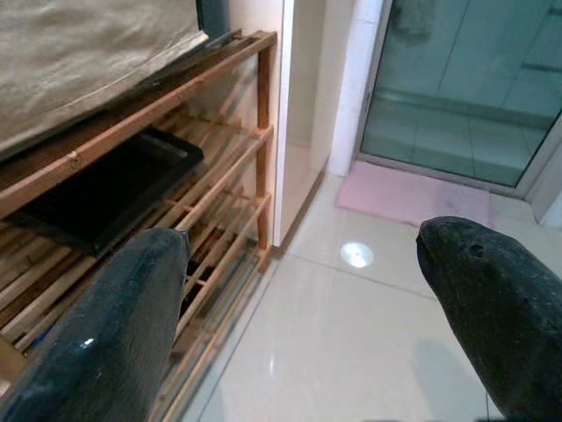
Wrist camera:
1. How far back from the lens is pixel (273,185)? Give it in metres. Just the number.
0.838
2. What distance is pixel (378,279) from the camera at? Give it in metres. Just the number.
0.959
3. Pixel (70,315) nearer to the lens than pixel (133,105)? True or false?
True
4. Who's farther from the camera here, pixel (224,94) or pixel (148,237)?
pixel (224,94)
5. Measure how far pixel (179,258) and pixel (133,105) are from each other. Give it in metres. Just the number.
0.338
6. How far away from the viewer does pixel (179,258) sit? Give it in metres. Just the number.
0.091
7. What's the as-the-crow-flies distance from pixel (273,185) to pixel (378,279)? Give it in metres. Just the number.
0.394
